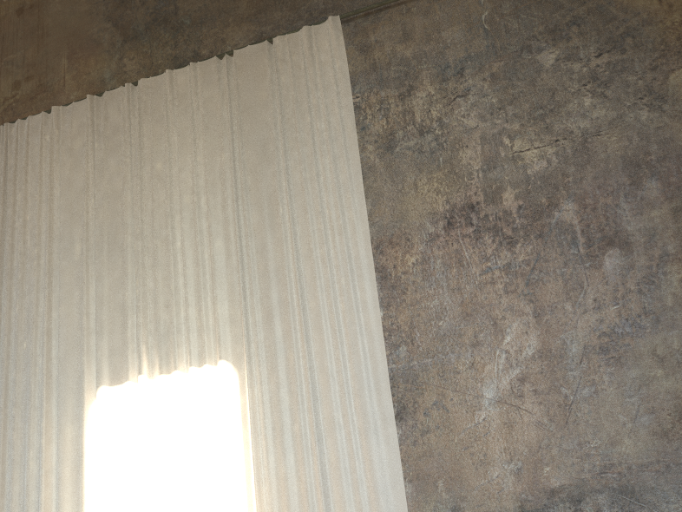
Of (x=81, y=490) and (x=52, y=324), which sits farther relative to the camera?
(x=52, y=324)

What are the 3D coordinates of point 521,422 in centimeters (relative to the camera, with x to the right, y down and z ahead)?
(184, 168, 753)

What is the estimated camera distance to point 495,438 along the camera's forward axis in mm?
7547

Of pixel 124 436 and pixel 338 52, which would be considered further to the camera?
pixel 338 52

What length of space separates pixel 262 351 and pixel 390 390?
5.27 ft

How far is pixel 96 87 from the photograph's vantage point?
37.2ft

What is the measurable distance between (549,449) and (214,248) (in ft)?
15.1

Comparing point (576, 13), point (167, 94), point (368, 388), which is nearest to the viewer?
point (368, 388)

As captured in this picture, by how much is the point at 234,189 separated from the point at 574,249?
412 cm

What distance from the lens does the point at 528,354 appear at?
7.79 meters

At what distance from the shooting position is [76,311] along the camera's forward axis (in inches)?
384

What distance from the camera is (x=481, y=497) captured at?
735cm

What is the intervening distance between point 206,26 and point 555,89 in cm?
496

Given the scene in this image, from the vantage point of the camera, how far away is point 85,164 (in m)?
10.6

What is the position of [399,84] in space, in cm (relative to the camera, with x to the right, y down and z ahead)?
(72, -206, 966)

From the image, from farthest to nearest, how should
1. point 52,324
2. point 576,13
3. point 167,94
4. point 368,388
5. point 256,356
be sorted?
point 167,94
point 52,324
point 576,13
point 256,356
point 368,388

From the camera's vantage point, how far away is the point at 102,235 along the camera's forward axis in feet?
32.9

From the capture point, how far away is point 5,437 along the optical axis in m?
9.34

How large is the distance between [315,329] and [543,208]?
2843 mm

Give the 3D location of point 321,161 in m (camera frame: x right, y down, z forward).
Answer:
(-0.23, -1.11, 9.40)

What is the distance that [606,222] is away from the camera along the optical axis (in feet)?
26.5

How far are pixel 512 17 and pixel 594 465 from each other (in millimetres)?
5405
